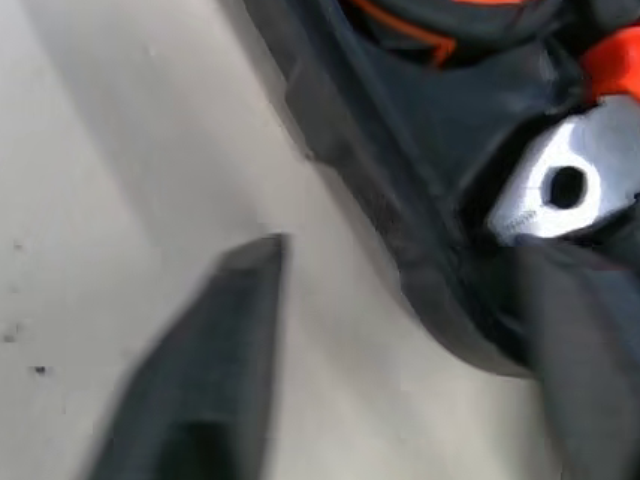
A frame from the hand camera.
How far from the camera would you say pixel column 338, row 174 is?
12.9 cm.
how far pixel column 332, row 50 from pixel column 600, row 80
5.9 cm.
Which one is closer up, pixel column 272, row 102 or pixel column 391, row 217?
Pixel column 391, row 217.
How far is pixel column 600, row 80 from where the picture was taken?
11.9 cm.
